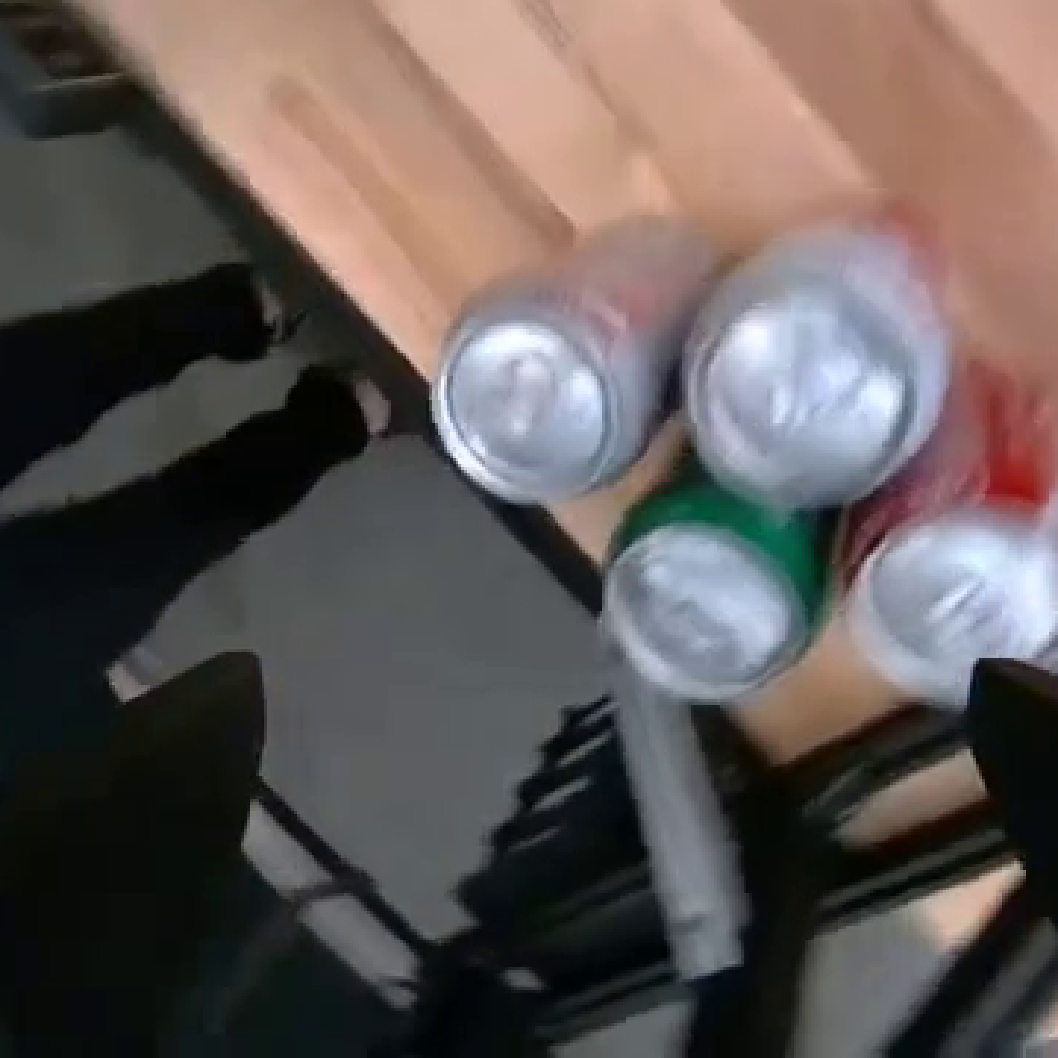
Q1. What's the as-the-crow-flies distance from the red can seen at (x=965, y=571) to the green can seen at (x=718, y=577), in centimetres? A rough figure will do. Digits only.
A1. 6

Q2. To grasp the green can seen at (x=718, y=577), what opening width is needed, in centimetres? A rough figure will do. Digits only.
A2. 6

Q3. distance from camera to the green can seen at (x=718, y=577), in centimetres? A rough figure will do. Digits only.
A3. 26

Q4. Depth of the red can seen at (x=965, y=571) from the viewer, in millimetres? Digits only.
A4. 233

